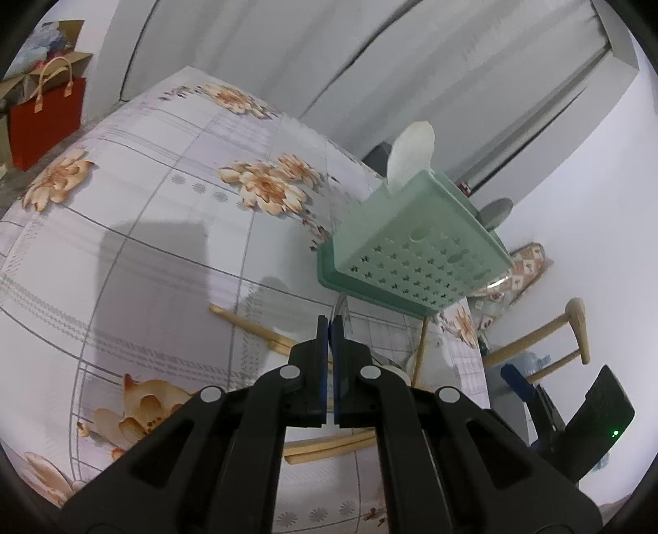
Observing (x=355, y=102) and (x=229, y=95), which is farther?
(x=355, y=102)

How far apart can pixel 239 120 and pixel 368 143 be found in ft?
3.32

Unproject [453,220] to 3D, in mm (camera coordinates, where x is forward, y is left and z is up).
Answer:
(187, -99, 33)

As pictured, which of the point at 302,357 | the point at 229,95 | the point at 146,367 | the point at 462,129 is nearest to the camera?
the point at 302,357

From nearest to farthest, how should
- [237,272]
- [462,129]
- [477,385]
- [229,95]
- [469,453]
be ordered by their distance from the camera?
[469,453], [237,272], [477,385], [229,95], [462,129]

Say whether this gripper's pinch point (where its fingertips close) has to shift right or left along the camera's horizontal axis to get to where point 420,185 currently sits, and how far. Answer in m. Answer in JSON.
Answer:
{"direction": "right", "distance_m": 0.064}

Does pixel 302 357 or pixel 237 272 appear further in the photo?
pixel 237 272

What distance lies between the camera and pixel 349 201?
0.39 metres

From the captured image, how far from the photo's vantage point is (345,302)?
0.25 metres

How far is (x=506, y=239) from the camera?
1.32 m

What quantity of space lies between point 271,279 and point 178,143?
0.635 feet

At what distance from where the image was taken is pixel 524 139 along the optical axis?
110.4 cm

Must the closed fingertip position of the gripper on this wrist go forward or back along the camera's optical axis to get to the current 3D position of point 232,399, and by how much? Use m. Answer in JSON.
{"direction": "back", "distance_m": 0.063}

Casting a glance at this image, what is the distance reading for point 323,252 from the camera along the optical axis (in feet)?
0.86

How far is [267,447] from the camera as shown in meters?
0.05

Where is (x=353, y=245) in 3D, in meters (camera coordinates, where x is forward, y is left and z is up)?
(0.222, -0.019, 0.014)

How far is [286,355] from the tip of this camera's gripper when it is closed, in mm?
68

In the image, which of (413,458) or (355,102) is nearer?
(413,458)

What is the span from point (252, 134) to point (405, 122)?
1.06 m

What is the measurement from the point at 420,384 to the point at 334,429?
0.413 feet

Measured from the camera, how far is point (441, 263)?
0.755 ft

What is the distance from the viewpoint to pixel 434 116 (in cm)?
111.9

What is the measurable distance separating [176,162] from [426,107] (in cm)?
128.6

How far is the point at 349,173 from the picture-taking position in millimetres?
451

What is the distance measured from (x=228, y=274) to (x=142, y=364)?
9.8 cm

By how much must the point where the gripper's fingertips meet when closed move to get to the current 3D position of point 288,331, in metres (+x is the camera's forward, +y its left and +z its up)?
(0.062, 0.033, -0.021)

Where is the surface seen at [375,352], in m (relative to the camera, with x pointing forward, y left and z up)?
(0.235, -0.043, -0.090)
